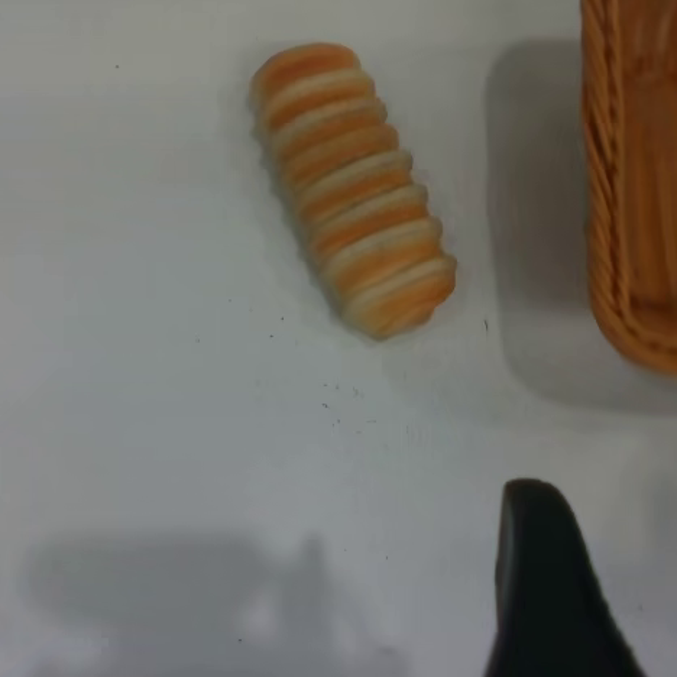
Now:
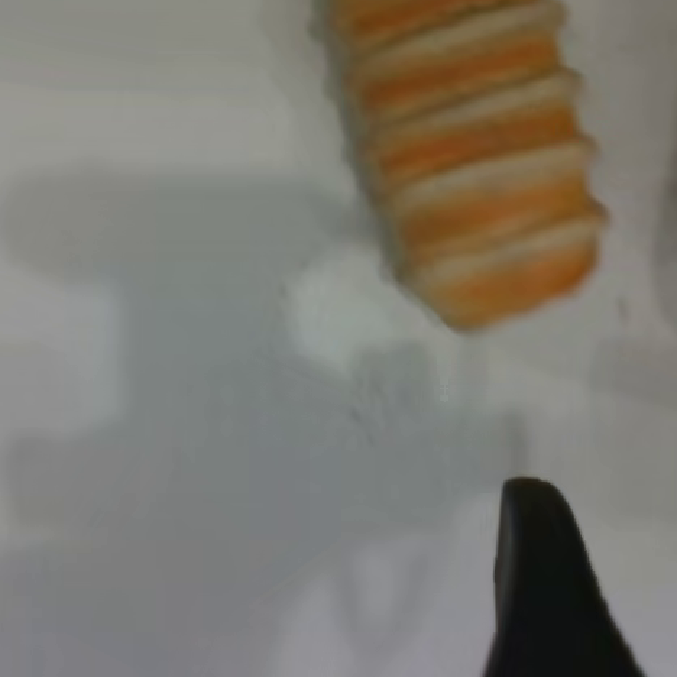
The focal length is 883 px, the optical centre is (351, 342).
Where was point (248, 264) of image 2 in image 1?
[248, 323]
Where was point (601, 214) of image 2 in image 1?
[451, 259]
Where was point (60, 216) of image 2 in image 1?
[134, 308]
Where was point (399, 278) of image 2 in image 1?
[340, 317]
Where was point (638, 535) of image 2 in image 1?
[528, 470]
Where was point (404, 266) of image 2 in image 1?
[339, 307]
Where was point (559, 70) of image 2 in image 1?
[411, 183]
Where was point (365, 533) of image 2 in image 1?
[345, 484]
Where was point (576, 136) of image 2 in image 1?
[426, 216]
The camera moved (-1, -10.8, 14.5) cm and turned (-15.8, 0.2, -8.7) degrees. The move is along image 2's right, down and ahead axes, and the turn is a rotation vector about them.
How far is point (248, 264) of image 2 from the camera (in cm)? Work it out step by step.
Match in image 1: (248, 323)
Lens distortion: small
Without the rotation = (248, 323) rotated by (15.8, -0.2, 8.7) degrees = (263, 56)
Parallax in y = 56 - 264 = -208 px
Pixels from centre = 56 - 342 = -286 px
Depth = (focal length · move down - pixels from centre · move ahead) / parallax = (883 · (-10.8) - (-286) · 14.5) / (-208) = (-9536.4 - (-4147)) / (-208) = -5389.4 / (-208) = 25.9 cm
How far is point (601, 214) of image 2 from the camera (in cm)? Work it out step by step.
Match in image 1: (451, 259)
Lens distortion: small
Without the rotation = (451, 259) rotated by (15.8, -0.2, 8.7) degrees = (486, 19)
Parallax in y = 19 - 214 = -195 px
Pixels from centre = 19 - 342 = -323 px
Depth = (focal length · move down - pixels from centre · move ahead) / parallax = (883 · (-10.8) - (-323) · 14.5) / (-195) = (-9536.4 - (-4683.5)) / (-195) = -4852.9 / (-195) = 24.9 cm
